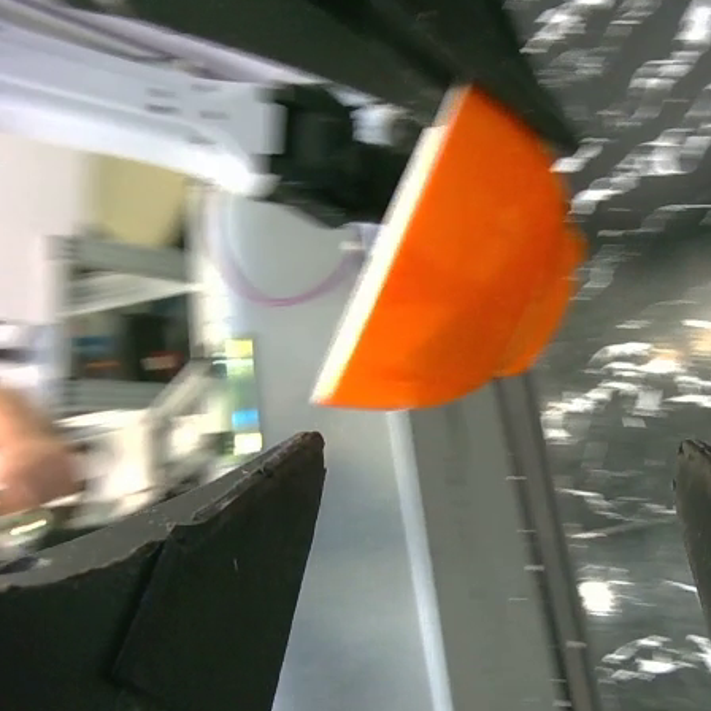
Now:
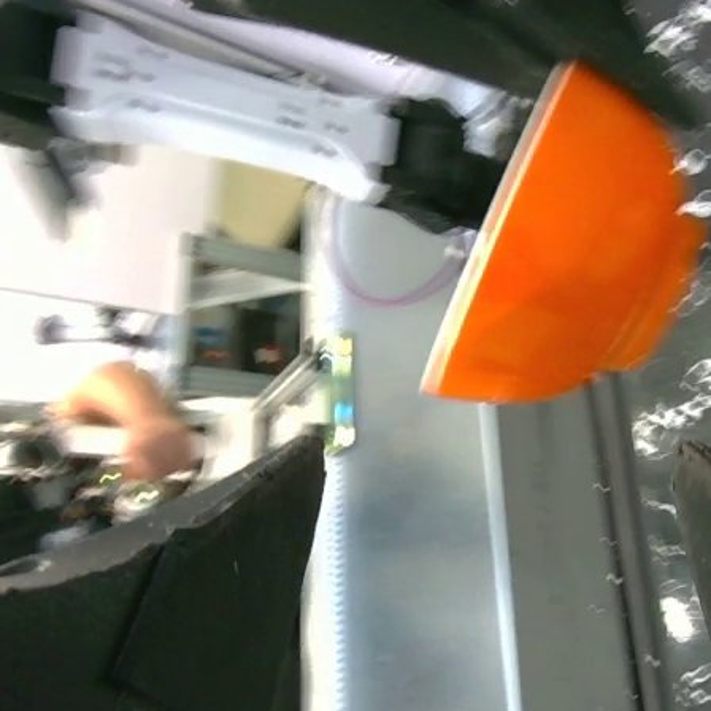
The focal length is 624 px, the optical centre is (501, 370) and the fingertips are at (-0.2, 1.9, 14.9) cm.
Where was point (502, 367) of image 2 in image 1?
[406, 373]
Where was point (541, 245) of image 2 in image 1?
[441, 256]
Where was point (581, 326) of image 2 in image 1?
[481, 328]
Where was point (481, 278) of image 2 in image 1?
[381, 290]
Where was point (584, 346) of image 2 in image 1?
[485, 347]
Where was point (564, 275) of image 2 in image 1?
[463, 281]
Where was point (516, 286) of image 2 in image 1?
[417, 295]
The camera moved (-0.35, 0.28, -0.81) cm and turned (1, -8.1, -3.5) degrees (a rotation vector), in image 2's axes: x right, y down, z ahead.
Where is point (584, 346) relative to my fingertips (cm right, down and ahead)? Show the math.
Same point in image 1: (485, 347)
Lens distortion: small, but the shift is too small to rely on once the turn is undone
Depth by eye ≈ 16.7 cm
Right of the camera = (x − centre x) × depth / focal length = (584 − 501) × 16.7 / 624 = 2.2 cm
Down from the camera = (y − centre y) × depth / focal length = (346 − 370) × 16.7 / 624 = -0.6 cm
From the fingertips = (right, down, depth) − fingertips = (2.2, -0.6, 16.7) − (-0.2, 1.9, 14.9) = (2.4, -2.5, 1.8) cm
Between the fingers? no
